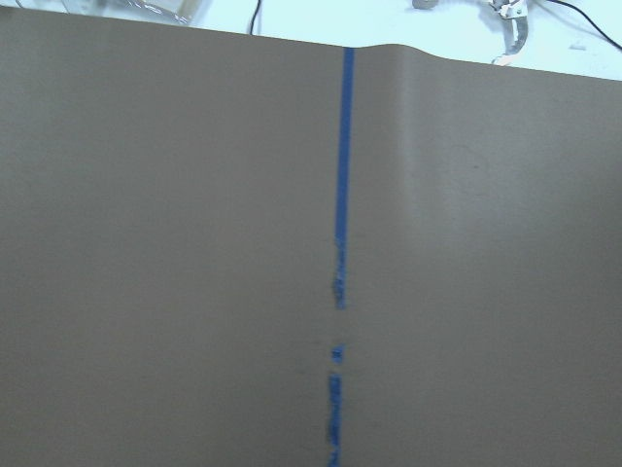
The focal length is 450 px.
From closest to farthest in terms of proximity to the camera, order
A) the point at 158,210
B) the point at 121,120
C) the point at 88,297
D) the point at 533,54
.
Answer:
the point at 88,297, the point at 158,210, the point at 121,120, the point at 533,54

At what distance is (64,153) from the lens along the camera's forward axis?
391 mm

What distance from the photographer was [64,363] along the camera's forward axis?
33.7 centimetres

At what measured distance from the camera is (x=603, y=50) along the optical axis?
0.598 m

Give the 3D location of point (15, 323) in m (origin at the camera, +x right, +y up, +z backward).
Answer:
(-0.226, -0.067, -0.344)

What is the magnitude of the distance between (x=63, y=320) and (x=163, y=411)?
0.105 m

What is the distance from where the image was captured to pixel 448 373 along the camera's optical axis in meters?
0.353

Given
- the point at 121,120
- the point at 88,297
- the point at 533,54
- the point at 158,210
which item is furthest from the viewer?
the point at 533,54

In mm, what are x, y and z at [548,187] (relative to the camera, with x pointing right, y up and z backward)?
(215, 44, -410)

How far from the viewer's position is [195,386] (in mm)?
338

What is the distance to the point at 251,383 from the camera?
0.341m

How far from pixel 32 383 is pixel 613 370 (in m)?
0.449

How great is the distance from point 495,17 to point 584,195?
1.042 feet

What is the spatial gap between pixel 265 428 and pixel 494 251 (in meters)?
0.236

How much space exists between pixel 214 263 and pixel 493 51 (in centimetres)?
46.5

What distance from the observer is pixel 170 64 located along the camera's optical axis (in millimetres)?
425

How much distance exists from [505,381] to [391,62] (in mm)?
305

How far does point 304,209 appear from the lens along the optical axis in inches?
15.28

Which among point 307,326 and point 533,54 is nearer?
point 307,326

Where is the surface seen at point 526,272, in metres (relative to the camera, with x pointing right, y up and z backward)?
(0.182, -0.031, -0.383)

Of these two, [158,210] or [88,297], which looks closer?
[88,297]

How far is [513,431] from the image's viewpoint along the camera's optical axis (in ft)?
1.121

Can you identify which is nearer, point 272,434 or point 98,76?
point 272,434
